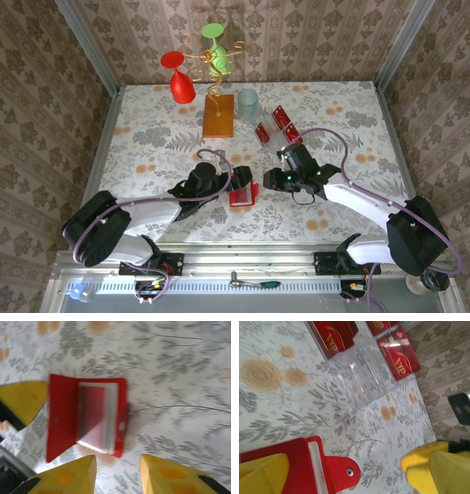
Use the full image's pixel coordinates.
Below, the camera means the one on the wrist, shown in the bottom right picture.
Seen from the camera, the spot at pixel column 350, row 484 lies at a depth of 0.169 m.
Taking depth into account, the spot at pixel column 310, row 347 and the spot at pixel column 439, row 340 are 0.620 m apart.
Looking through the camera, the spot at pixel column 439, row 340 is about 0.617 m away.
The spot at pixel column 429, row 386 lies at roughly 0.640 m from the camera.
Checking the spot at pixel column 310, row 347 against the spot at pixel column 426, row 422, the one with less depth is the spot at pixel column 310, row 347.
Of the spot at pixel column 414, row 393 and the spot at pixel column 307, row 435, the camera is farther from the spot at pixel column 414, row 393.
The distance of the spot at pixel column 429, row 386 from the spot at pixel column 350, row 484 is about 0.614 m.
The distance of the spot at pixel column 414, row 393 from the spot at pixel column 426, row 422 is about 0.122 m.
